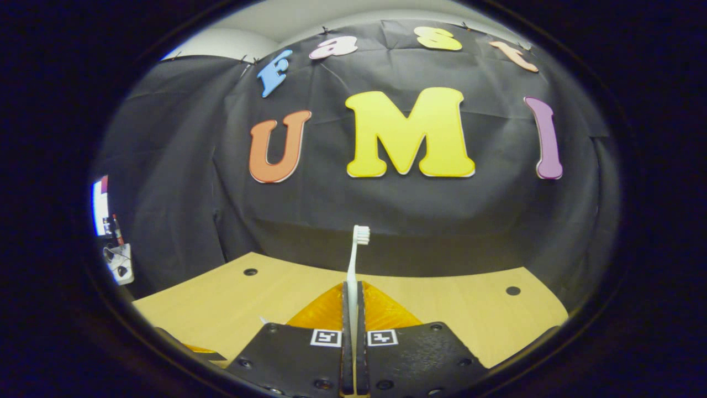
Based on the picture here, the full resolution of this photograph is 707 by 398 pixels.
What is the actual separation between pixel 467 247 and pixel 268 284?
622mm

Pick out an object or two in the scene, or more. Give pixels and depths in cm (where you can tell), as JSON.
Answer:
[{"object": "toothbrush", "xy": [354, 260]}, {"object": "desktop", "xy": [458, 315], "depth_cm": 29.3}]

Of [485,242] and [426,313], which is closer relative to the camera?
[426,313]

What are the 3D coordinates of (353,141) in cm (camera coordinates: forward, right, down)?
(50.5, -0.8, -21.2)

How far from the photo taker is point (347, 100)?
0.496m

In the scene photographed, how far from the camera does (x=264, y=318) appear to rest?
29.5cm

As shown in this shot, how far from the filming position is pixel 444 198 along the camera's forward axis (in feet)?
1.403

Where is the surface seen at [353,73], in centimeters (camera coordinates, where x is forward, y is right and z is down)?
(47.9, -0.9, -54.0)

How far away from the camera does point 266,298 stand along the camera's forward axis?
38.3 cm

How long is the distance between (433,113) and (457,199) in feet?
0.920

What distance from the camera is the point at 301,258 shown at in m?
0.616

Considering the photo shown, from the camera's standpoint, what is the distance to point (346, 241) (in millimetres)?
541

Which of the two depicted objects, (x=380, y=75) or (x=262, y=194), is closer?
(x=380, y=75)

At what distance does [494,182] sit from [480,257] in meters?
0.257

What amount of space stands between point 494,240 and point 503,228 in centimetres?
4.9

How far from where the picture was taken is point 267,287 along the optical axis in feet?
1.459

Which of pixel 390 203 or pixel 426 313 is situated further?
pixel 390 203

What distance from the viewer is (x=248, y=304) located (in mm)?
337
